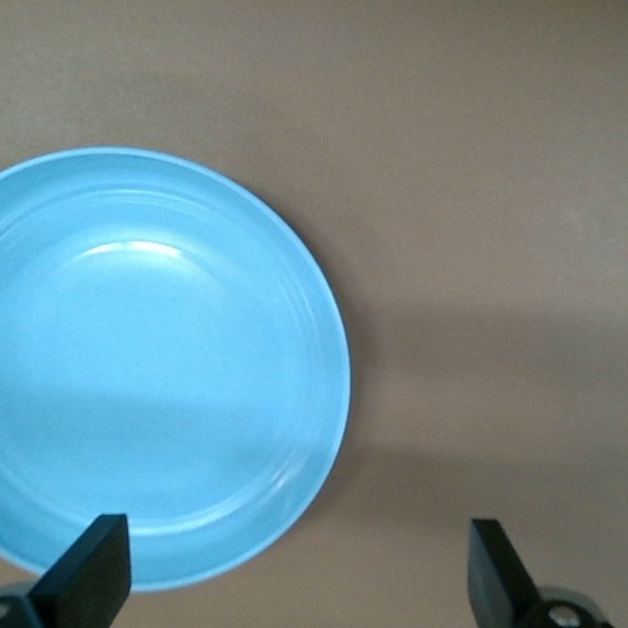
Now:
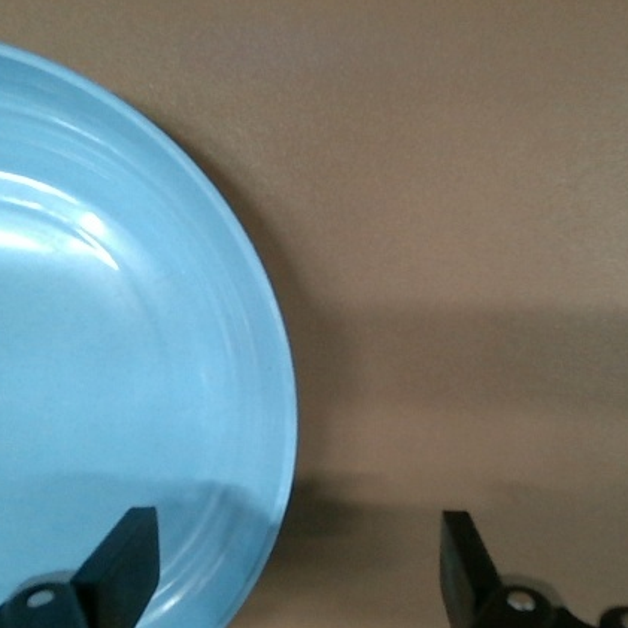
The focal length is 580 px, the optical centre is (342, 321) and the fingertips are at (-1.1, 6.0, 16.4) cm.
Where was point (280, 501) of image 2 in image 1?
[336, 442]
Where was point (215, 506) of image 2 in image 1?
[289, 443]
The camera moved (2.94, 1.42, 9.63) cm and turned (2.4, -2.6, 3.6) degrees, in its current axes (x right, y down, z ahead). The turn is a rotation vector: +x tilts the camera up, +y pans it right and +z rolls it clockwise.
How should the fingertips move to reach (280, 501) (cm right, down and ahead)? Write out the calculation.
Match in image 1: (336, 442)
Lens distortion: small
Without the rotation = (336, 442) rotated by (-2.4, 2.6, -3.6) degrees = (371, 467)
Parallax in x = 371 - 280 = 91 px
Pixels from centre = 371 - 342 = 29 px
Depth = (focal length * move right - pixels from centre * move ahead) / parallax = (580 * 2.94 - 29 * 9.63) / 91 = (1705.2 - 279.27) / 91 = 1425.93 / 91 = 15.7 cm
Right of the camera = (x - centre x) * depth / focal length = (280 - 342) * 15.7 / 580 = -1.7 cm
Down from the camera = (y - centre y) * depth / focal length = (501 - 321) * 15.7 / 580 = 4.9 cm
Offset = (right, down, depth) - fingertips = (-1.7, 4.9, 15.7) - (-1.1, 6.0, 16.4) = (-0.6, -1.1, -0.7) cm
Would the fingertips close on that exact spot? maybe
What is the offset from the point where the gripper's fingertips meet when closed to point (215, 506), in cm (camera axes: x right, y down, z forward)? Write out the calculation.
Match in image 1: (289, 443)
Lens distortion: small
Without the rotation = (289, 443) rotated by (-2.4, 2.6, -3.6) degrees = (324, 471)
Parallax in x = 324 - 215 = 109 px
Pixels from centre = 324 - 342 = -18 px
Depth = (focal length * move right - pixels from centre * move ahead) / parallax = (580 * 2.94 - (-18) * 9.63) / 109 = (1705.2 - (-173.34)) / 109 = 1878.54 / 109 = 17.2 cm
Right of the camera = (x - centre x) * depth / focal length = (215 - 342) * 17.2 / 580 = -3.8 cm
Down from the camera = (y - centre y) * depth / focal length = (506 - 321) * 17.2 / 580 = 5.5 cm
Offset = (right, down, depth) - fingertips = (-3.8, 5.5, 17.2) - (-1.1, 6.0, 16.4) = (-2.7, -0.5, 0.8) cm
Would the fingertips close on that exact spot? maybe
